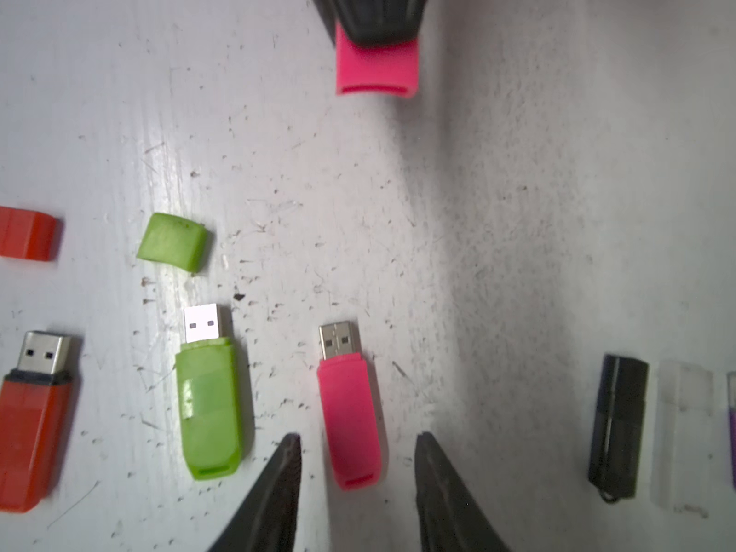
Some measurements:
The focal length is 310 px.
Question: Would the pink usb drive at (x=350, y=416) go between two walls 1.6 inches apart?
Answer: yes

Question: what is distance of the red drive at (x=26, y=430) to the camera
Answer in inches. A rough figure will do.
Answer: 4 inches

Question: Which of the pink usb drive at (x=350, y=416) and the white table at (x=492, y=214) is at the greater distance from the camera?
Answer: the white table

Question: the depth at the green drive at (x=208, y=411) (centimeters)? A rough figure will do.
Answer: 11 centimeters

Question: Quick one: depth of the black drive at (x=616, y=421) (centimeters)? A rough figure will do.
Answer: 12 centimeters

